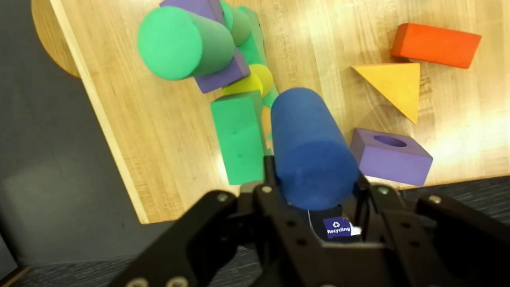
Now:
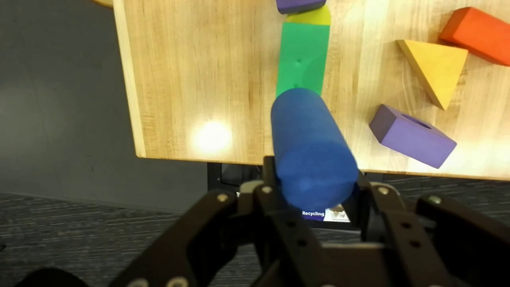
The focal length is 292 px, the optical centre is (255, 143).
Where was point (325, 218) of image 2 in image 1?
[351, 233]
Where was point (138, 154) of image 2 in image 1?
[141, 222]
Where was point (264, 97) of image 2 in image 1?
hidden
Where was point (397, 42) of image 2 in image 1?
[351, 68]
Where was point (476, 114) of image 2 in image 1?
[452, 117]
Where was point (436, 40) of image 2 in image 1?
[389, 57]
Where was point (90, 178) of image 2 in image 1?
[122, 234]
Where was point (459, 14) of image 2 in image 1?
[401, 31]
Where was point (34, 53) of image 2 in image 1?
[51, 130]
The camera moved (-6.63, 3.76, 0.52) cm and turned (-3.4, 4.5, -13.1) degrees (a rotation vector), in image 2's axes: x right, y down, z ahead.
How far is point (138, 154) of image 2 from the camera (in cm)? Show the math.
In image 1: (141, 222)
Lens distortion: small
Corrected for the turn = (141, 222) rotated by (3.4, -4.5, 13.1) degrees = (102, 175)
Shift in x = 102 - 138 = -36 px
Pixels from centre = 102 - 255 = -153 px
Depth = (focal length · move right - pixels from centre · move ahead) / shift = (292 · (-6.63) - (-153) · 0.52) / (-36) = (-1935.96 - (-79.56)) / (-36) = -1856.4 / (-36) = 51.6 cm
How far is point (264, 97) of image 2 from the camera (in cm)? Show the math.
In image 1: hidden, so can't triangulate
Estimated depth ≈ 44.2 cm
